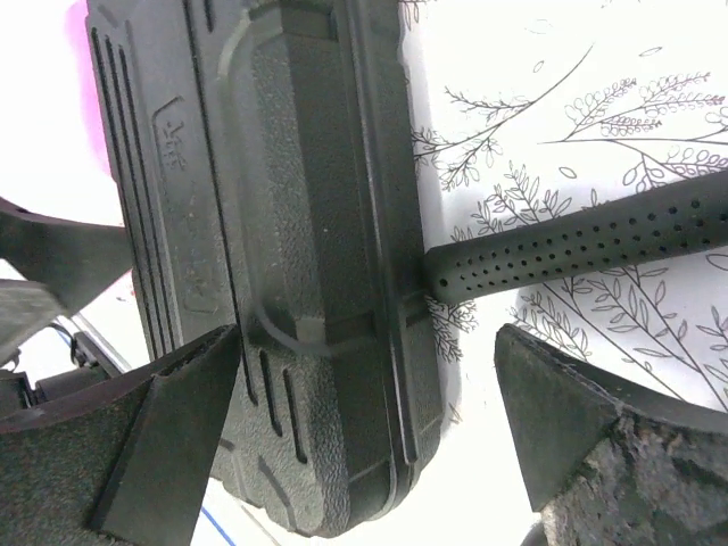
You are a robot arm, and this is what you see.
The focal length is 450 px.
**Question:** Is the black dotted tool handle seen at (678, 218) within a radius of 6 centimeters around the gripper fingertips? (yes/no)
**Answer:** no

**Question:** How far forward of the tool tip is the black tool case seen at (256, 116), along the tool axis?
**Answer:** Approximately 1.5 inches.

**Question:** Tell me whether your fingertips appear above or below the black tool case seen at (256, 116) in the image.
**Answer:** Below.

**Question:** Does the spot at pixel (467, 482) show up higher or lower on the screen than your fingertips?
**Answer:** Lower.

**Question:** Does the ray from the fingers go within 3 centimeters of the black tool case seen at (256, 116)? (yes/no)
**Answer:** no

